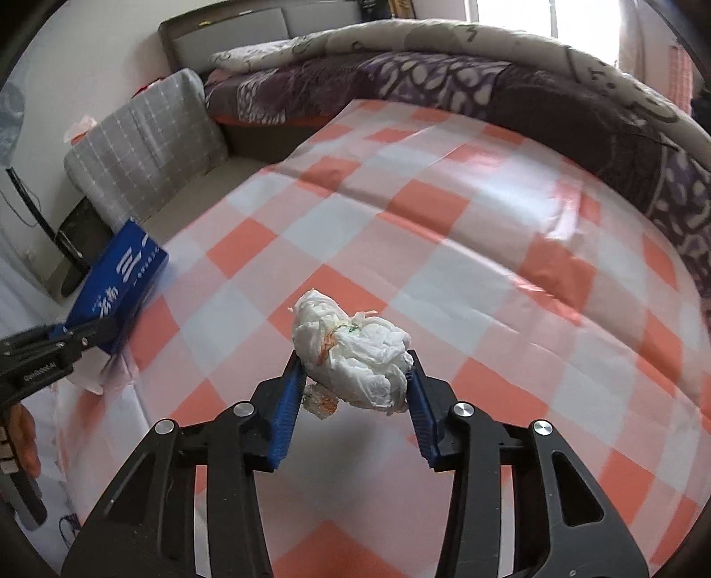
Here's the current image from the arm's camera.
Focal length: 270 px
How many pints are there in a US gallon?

Eight pints

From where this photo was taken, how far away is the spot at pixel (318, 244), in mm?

209 mm.

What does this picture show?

It shows a gripper holding a crumpled white wad above a checked table in a room, with a second gripper and a blue packet at the left.

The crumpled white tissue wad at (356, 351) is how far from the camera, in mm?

103 mm.

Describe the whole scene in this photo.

A black and blue gripper holds a crumpled, stained white wad that looks like tissue over a table with a red and white checked cover. At the left, another black gripper is by a blue and white packet at the table's edge. Behind the table are a bed or couch with dark patterned bedding, a grey cushion-like item and a bright window.

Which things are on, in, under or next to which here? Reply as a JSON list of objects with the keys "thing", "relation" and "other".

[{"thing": "crumpled white wad", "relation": "in", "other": "jaws of the front gripper"}, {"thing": "blue and white packet", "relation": "next to", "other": "black gripper at the left"}, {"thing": "red and white checked cover", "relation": "on", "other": "table"}]

